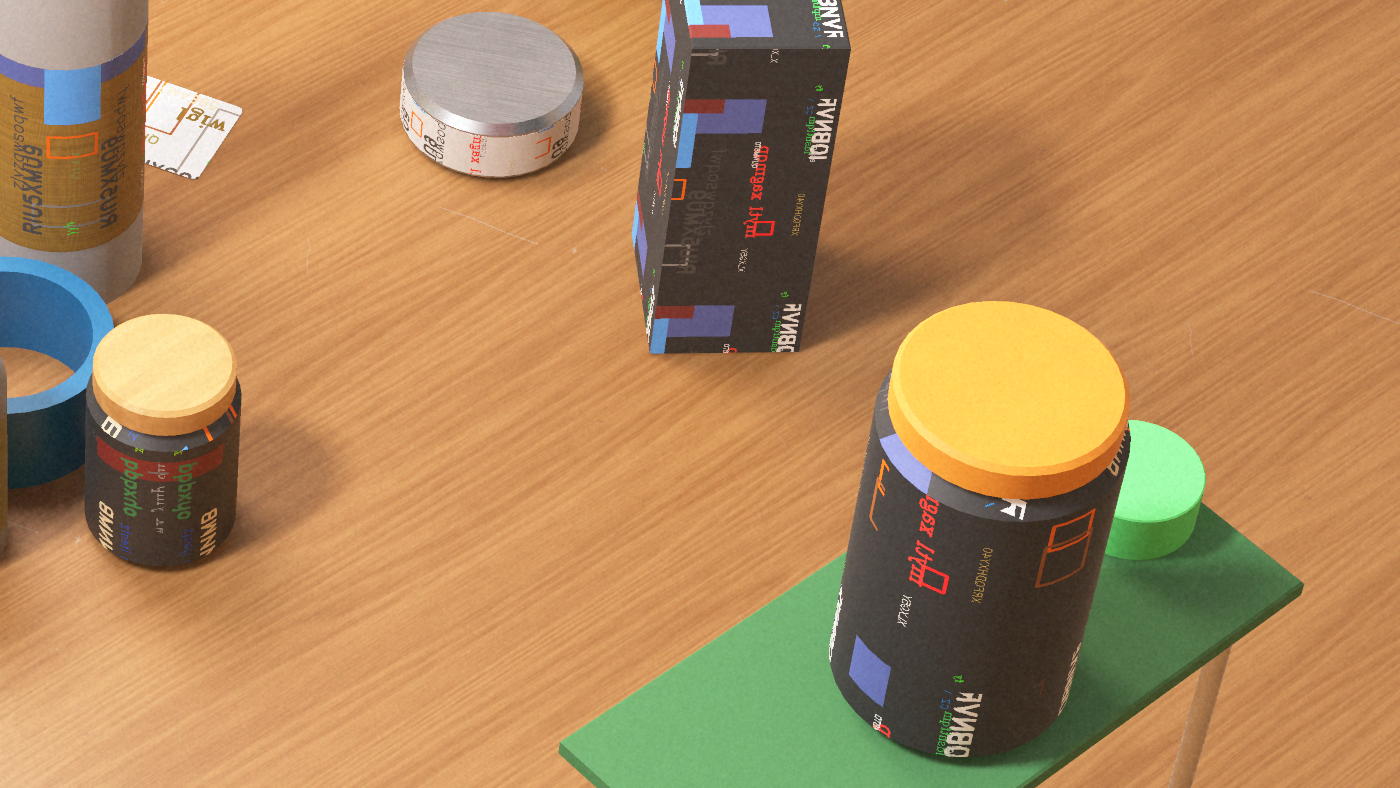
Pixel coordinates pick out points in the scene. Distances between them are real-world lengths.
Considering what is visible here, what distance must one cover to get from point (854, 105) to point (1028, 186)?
3.74 inches

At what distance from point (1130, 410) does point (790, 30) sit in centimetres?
26.1

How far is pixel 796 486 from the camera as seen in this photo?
208.6 cm

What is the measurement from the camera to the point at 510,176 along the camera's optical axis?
2196 mm

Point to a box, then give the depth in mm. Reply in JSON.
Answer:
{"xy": [736, 171], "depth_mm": 2052}

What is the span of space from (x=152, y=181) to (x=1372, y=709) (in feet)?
2.001

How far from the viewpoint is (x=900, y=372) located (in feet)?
4.926

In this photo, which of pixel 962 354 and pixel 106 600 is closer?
pixel 962 354

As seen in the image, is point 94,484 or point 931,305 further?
point 931,305

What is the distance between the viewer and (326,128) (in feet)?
7.255

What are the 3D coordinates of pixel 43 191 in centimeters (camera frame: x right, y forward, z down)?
(-28.7, 205.4, -8.9)

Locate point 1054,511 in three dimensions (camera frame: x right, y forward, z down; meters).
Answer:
(0.113, 1.492, 0.037)

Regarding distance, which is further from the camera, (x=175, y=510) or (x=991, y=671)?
(x=175, y=510)

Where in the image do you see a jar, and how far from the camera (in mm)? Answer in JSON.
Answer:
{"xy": [162, 440], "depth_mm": 1955}

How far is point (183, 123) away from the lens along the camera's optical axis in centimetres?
220.2

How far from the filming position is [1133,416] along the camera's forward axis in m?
2.137

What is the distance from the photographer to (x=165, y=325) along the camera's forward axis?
1977 mm

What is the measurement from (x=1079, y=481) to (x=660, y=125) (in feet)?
2.073

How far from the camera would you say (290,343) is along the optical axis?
83.21 inches
